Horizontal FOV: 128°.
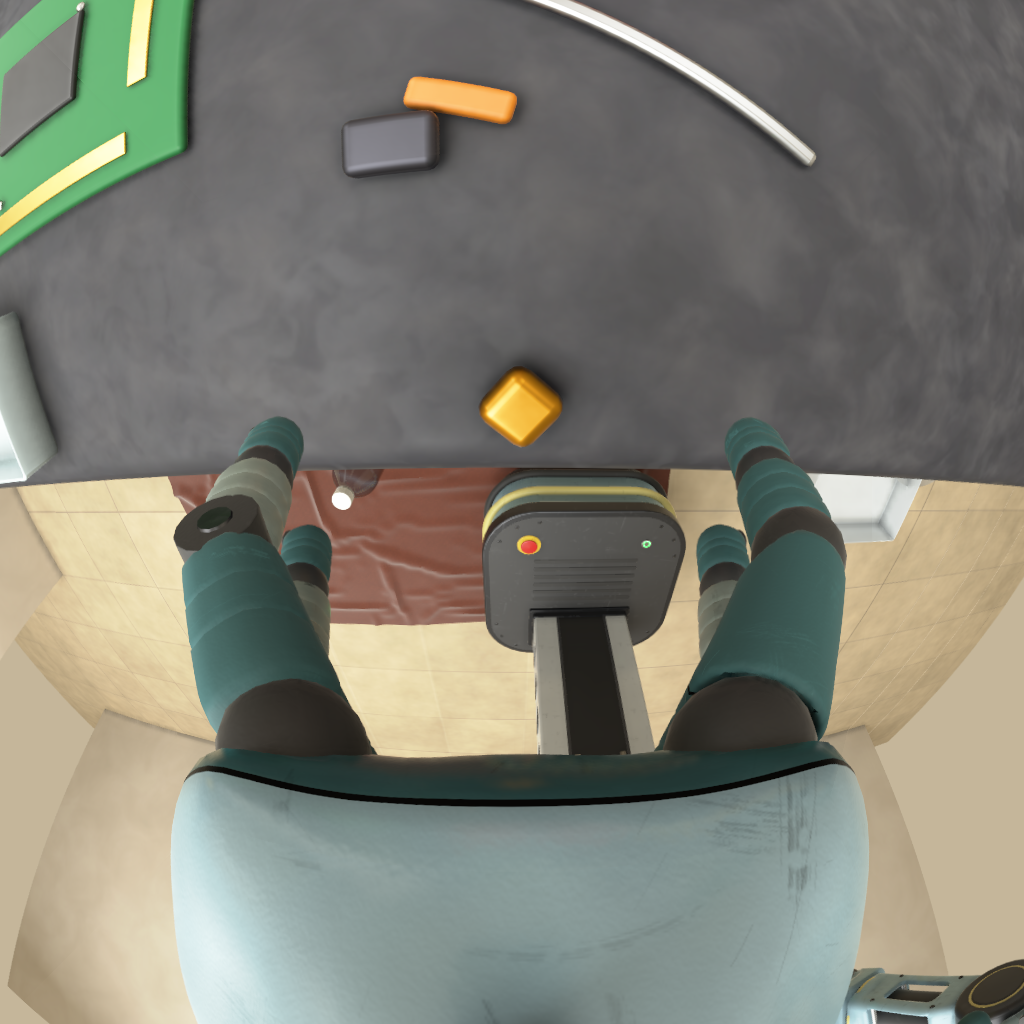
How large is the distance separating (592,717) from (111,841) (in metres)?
2.954

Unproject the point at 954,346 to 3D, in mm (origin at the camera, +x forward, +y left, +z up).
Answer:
(191, -297, 111)

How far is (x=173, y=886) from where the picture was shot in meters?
0.027

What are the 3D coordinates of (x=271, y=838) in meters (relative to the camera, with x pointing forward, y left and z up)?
(0.027, 0.019, -0.026)

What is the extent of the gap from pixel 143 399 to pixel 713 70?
1.186 feet

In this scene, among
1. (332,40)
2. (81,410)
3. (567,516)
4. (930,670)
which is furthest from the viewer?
(930,670)

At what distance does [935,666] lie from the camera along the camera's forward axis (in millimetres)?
1839

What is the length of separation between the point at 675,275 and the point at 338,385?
0.177m

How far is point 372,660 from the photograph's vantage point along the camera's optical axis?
1538 millimetres

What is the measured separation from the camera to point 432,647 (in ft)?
4.875

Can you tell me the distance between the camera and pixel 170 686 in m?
1.789

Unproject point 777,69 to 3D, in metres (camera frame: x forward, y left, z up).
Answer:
(0.119, -0.128, 0.213)

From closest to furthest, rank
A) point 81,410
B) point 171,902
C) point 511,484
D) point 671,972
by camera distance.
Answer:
point 671,972, point 81,410, point 511,484, point 171,902

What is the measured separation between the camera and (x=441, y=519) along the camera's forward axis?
46.41 inches

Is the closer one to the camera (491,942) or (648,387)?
(491,942)

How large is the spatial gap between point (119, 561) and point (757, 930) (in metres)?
1.987

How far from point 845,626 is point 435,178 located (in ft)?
6.698

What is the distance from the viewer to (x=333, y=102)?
0.137m

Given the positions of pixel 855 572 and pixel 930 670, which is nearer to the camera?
pixel 855 572

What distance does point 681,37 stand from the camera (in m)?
0.117

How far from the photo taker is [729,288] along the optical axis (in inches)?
7.49

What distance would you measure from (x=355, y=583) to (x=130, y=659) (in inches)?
63.53

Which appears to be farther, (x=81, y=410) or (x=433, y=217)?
(x=81, y=410)
